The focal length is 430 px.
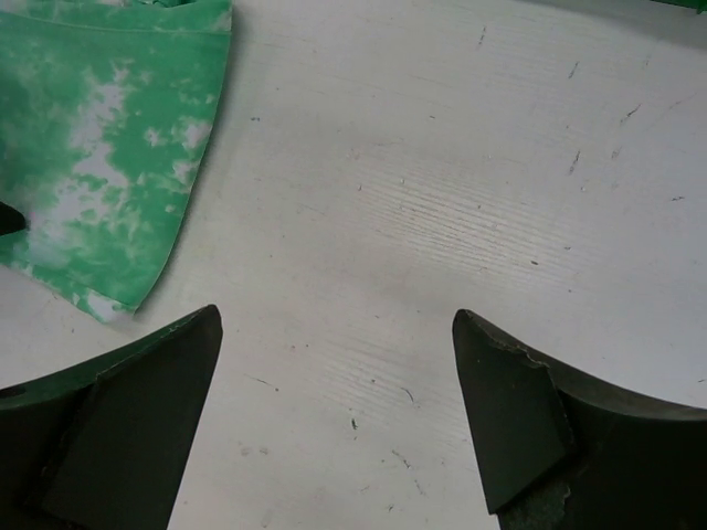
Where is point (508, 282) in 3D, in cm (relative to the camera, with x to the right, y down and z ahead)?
(10.2, 0.7, 28.4)

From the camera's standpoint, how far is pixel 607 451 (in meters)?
0.062

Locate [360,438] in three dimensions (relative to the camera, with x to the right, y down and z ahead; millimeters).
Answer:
(5, 119, 306)

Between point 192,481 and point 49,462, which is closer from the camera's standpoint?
point 49,462

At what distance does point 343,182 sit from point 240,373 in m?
0.161

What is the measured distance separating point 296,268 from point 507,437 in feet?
0.762

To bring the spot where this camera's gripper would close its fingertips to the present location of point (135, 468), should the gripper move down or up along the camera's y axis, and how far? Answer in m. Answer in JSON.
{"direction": "down", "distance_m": 0.026}

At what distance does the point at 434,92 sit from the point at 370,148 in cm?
5.7

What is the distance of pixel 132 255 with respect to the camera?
318 mm

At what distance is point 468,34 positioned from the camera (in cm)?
28.7

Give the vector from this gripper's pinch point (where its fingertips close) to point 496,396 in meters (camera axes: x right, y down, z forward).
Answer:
(0.042, 0.015, -0.042)

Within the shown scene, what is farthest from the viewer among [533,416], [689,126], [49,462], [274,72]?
[274,72]

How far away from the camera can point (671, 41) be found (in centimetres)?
26.2

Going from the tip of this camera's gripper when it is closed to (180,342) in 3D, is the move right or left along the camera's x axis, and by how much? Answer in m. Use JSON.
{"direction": "left", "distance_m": 0.040}

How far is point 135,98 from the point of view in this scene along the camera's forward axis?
0.313 metres

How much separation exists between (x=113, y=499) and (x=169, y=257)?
275 millimetres

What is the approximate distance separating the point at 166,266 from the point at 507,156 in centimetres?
26.4

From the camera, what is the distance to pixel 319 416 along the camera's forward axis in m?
0.313

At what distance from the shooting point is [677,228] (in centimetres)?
26.2

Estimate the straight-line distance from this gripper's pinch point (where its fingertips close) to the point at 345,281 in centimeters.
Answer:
15.8

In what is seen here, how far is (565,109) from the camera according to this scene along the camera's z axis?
27.5cm

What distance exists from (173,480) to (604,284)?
264 millimetres

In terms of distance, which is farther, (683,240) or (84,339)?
(84,339)

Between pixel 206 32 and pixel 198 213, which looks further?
pixel 198 213

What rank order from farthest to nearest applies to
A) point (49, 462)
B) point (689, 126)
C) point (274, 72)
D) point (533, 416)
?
1. point (274, 72)
2. point (689, 126)
3. point (533, 416)
4. point (49, 462)

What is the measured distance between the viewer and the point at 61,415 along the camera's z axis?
69 millimetres

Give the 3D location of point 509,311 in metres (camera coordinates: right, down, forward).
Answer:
(0.103, 0.027, 0.284)
